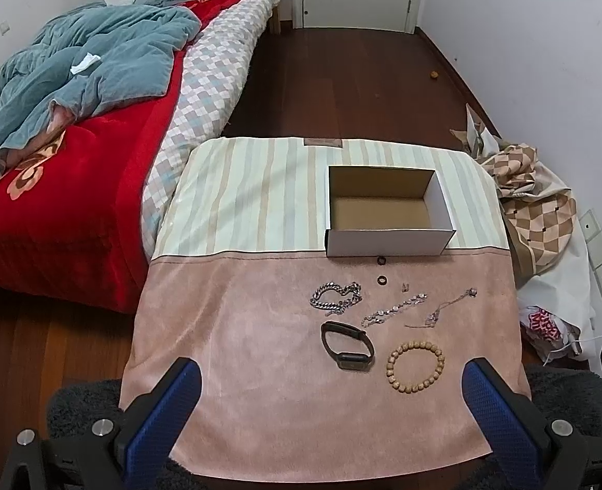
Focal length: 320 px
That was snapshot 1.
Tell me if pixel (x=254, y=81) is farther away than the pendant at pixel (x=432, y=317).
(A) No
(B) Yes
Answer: B
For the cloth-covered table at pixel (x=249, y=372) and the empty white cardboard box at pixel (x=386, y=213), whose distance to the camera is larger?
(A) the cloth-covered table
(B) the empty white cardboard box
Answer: B
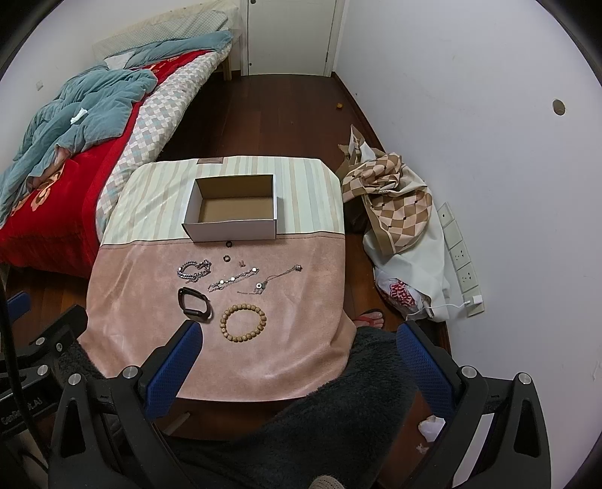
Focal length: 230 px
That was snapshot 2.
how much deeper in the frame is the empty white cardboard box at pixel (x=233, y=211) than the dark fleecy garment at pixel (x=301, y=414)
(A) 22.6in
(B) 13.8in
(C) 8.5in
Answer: C
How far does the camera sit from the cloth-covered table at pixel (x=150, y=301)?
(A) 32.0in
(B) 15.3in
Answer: B
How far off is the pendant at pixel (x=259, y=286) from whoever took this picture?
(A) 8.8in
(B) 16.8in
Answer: B
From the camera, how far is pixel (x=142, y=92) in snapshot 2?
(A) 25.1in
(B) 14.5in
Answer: A
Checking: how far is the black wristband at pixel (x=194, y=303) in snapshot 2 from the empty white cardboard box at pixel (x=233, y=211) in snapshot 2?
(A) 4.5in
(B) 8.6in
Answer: B
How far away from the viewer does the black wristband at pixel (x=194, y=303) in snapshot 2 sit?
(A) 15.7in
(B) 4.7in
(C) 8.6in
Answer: A
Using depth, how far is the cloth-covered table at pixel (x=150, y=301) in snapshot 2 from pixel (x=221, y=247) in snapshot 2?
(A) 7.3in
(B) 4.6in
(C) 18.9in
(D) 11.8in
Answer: A
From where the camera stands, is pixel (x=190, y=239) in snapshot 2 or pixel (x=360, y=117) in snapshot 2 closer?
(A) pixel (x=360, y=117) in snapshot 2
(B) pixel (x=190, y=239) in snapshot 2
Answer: B
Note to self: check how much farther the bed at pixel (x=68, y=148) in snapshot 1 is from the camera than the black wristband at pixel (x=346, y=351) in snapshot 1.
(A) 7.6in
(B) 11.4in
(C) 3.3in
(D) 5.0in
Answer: A
